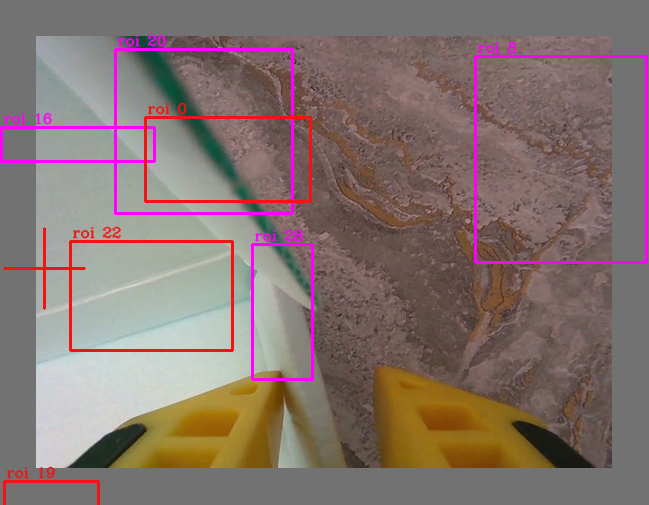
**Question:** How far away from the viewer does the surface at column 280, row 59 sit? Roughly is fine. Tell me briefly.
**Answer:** Around 141 mm.

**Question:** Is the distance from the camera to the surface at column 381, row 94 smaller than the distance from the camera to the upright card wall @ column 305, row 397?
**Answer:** no

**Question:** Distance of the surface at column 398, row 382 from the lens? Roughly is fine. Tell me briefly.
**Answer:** It's roughly 81 mm from the lens.

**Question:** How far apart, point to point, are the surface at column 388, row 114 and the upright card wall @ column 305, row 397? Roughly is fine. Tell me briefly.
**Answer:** Roughly 100 mm.

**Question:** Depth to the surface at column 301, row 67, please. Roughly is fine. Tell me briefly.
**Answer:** Depth: 138 mm.

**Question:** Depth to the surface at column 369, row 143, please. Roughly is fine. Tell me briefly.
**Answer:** 127 mm.

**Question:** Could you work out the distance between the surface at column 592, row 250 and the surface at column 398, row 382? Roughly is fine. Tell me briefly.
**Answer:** About 77 mm, straight-line.

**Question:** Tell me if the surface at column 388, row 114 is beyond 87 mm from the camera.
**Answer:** yes

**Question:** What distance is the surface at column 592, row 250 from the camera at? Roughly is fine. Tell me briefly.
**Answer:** Its depth is about 107 mm.

